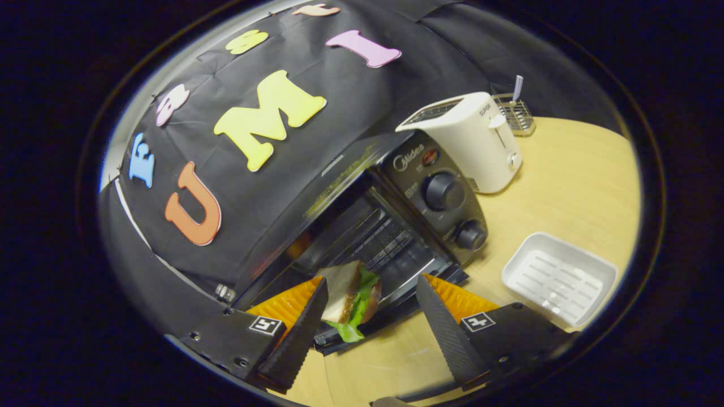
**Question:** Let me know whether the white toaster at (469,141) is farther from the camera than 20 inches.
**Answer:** no

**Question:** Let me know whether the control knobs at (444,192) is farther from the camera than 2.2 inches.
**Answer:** yes

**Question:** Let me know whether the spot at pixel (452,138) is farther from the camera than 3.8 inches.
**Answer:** yes

